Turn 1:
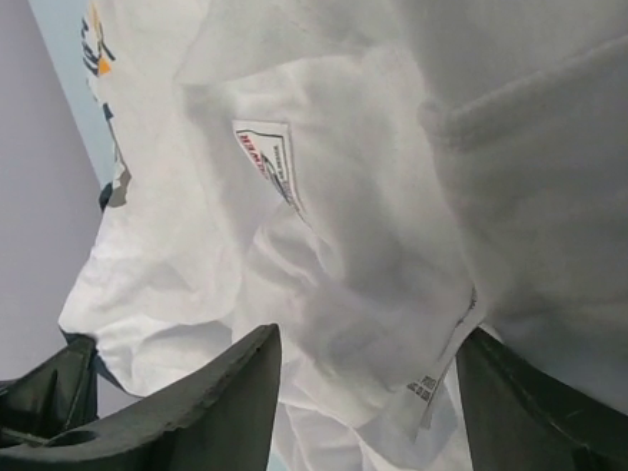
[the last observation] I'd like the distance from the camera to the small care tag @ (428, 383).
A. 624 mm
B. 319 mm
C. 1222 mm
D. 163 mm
D.
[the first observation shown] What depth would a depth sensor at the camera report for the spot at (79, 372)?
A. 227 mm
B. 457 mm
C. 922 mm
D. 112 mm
B.
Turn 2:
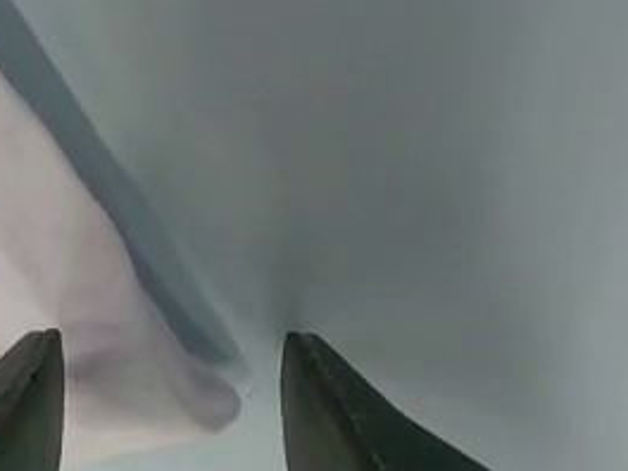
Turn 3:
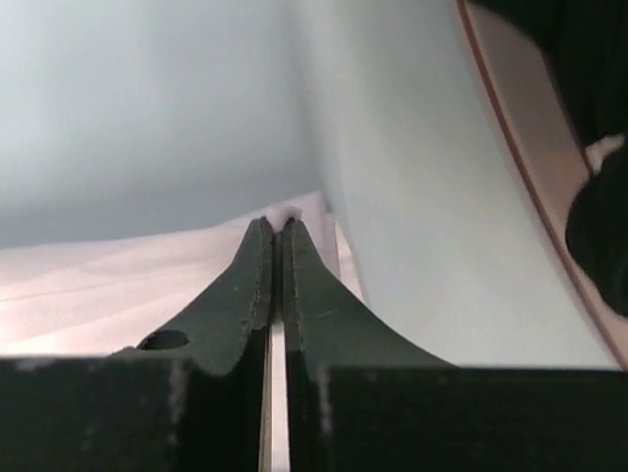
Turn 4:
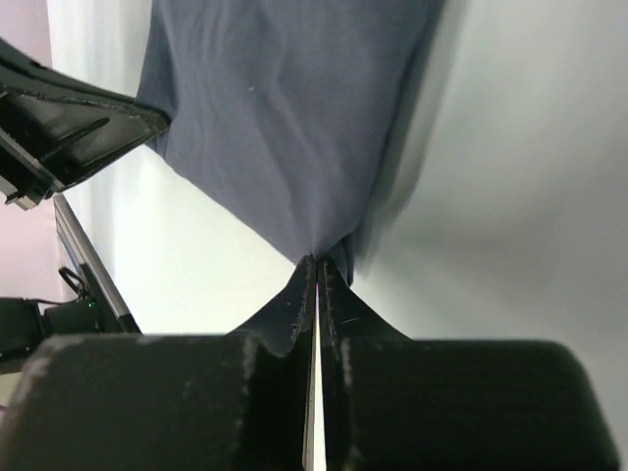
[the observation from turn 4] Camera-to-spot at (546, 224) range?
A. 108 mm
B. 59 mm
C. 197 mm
A.
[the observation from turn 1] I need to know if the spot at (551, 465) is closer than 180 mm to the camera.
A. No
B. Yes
B.
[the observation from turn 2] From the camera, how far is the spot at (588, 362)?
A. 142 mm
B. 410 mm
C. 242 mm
A.
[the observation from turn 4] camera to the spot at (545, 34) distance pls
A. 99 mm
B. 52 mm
A.
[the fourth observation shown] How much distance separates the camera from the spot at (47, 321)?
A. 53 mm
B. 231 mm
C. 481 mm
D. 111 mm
C.
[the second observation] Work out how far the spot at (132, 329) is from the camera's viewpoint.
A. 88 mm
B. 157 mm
B.
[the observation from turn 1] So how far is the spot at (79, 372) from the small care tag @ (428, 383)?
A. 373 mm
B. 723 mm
A.
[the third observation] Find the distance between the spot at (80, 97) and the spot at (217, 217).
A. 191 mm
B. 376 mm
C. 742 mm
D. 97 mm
D.
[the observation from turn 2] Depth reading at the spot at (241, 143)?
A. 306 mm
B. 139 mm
B.
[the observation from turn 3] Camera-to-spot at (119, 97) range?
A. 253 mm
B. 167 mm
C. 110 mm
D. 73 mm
A.
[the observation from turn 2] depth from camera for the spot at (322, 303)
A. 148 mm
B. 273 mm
A.
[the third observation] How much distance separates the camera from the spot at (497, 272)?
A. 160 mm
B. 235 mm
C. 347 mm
B.
